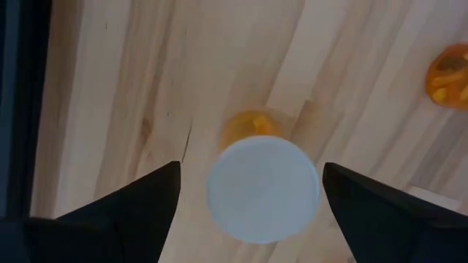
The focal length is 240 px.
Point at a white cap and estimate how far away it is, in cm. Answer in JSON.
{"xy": [264, 185], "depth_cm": 8.8}
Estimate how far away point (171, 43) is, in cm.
13.5
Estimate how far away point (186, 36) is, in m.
0.134
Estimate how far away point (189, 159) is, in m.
0.156
